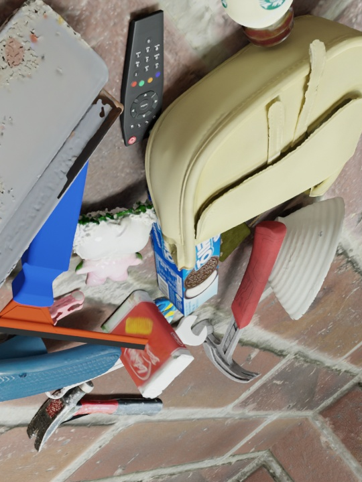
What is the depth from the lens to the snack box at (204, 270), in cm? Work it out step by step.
Opposite edges: (154, 223), (187, 315)
Actual size parallel to the image plane: about 11.2 cm
Size in pixels = sqrt((187 - 154)^2 + (315 - 223)^2) = 98 px
Focal length: about 620 px
Depth = focal length * actual size / size in pixels = 620 * 11.2 / 98 = 70.9 cm
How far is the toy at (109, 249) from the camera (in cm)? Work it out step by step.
Opposite edges: (117, 207), (117, 281)
Actual size parallel to the image plane: about 7.5 cm
Size in pixels = 281 - 207 = 74 px
Depth = focal length * actual size / size in pixels = 620 * 7.5 / 74 = 62.8 cm
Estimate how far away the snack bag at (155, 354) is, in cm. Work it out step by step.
Opposite edges: (118, 306), (171, 382)
Actual size parallel to the image plane: about 11.5 cm
Size in pixels = sqrt((171 - 118)^2 + (382 - 306)^2) = 93 px
Depth = focal length * actual size / size in pixels = 620 * 11.5 / 93 = 76.7 cm
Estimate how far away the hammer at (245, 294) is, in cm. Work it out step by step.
Opposite edges: (264, 221), (232, 380)
Actual size parallel to the image plane: about 22.8 cm
Size in pixels = sqrt((264 - 232)^2 + (380 - 221)^2) = 162 px
Depth = focal length * actual size / size in pixels = 620 * 22.8 / 162 = 87.3 cm
